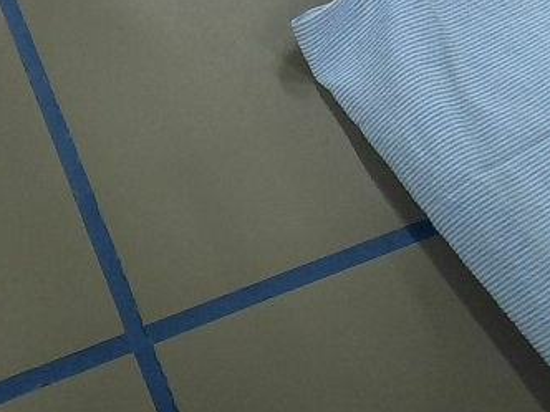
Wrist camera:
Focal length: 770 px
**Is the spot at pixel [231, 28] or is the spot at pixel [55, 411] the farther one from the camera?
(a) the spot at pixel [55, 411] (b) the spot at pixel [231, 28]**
b

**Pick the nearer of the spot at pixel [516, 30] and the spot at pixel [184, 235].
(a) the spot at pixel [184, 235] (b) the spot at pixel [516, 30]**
a

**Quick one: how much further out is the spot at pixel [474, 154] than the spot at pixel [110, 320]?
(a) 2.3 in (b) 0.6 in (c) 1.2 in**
a

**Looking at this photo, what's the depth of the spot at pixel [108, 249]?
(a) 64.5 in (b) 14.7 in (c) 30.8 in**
b

